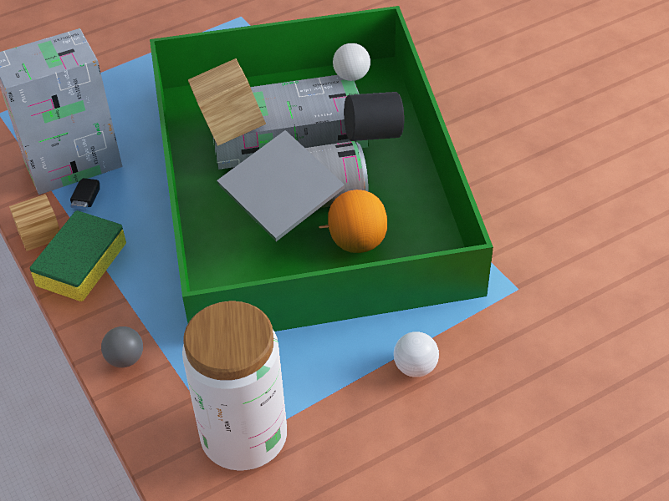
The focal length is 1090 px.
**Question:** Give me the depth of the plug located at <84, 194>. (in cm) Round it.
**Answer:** Looks like 120 cm.

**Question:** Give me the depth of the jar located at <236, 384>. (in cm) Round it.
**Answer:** Looks like 88 cm.

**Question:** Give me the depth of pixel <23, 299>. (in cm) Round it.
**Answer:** Looks like 226 cm.

